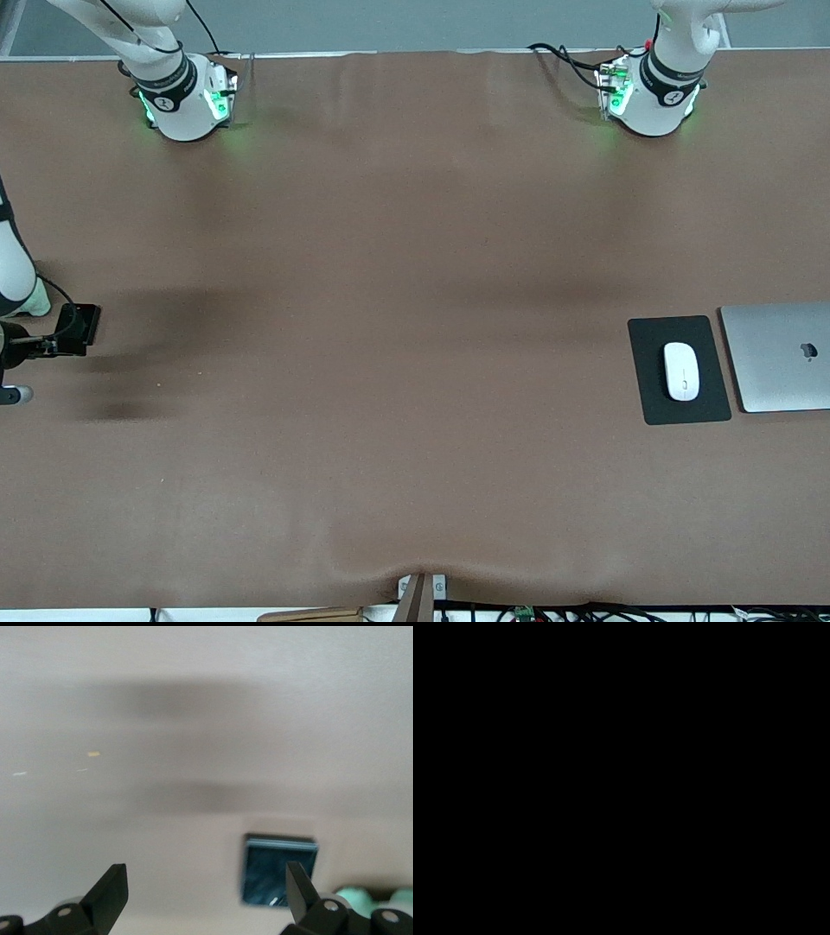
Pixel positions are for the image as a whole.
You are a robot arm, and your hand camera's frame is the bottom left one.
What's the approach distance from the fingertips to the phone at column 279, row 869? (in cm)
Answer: 11.1
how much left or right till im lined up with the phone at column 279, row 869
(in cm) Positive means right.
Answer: +6.9
